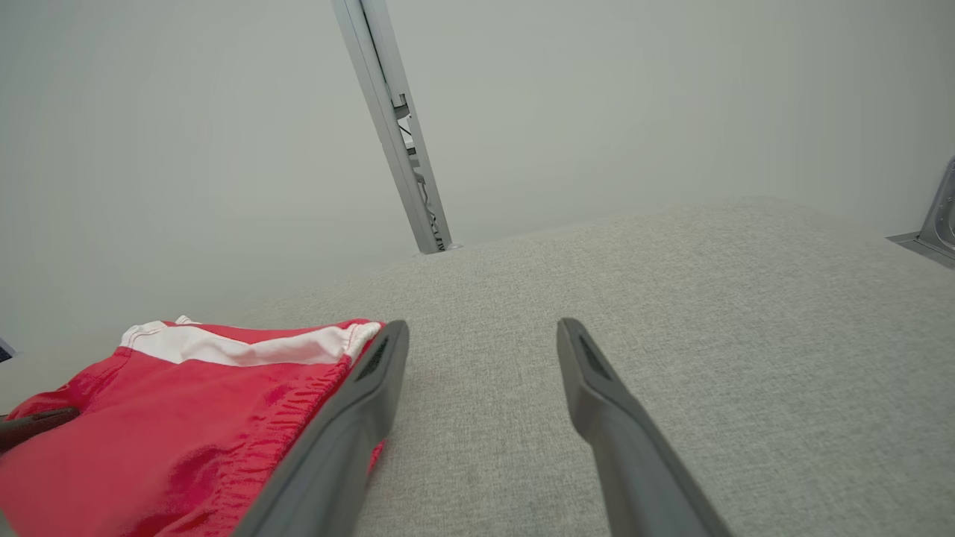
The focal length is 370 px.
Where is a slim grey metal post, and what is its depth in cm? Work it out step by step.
Pixel: (395, 127)
Edge pixels: (375, 129), (416, 117)
Apparent size = √((416 − 375)² + (129 − 117)²) = 43 px
True size ≈ 6.8 cm
Distance = focal length × true size ÷ apparent size = 370 × 6.8 ÷ 43 = 58.5 cm
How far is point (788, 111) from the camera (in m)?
0.579
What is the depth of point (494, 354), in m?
0.234
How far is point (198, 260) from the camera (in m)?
0.675
